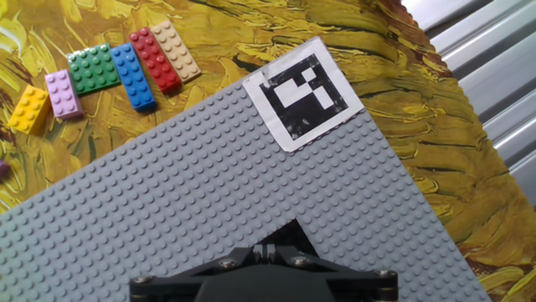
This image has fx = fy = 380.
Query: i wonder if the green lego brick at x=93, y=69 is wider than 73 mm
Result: nope
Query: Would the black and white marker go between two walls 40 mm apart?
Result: nope
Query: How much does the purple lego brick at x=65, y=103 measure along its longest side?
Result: 34 mm
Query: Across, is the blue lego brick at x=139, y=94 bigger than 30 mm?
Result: nope
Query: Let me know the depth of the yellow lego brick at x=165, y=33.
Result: 283 mm
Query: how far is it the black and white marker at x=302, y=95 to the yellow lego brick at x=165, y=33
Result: 112 mm
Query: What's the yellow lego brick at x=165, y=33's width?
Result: 16 mm
